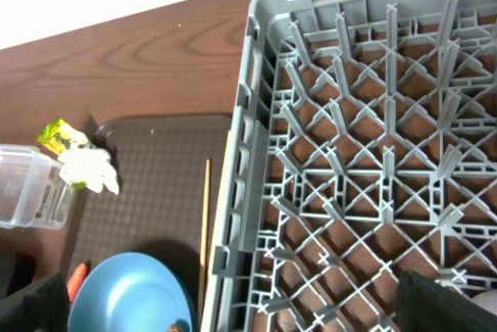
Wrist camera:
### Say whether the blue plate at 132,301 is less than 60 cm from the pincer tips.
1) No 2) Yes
2

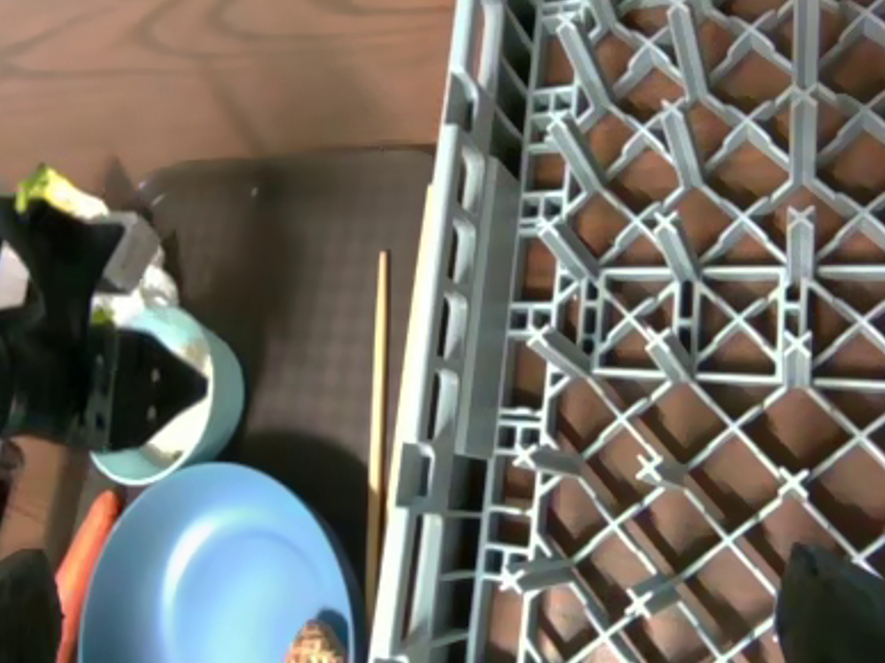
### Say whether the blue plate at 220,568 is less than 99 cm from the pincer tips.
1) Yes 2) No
1

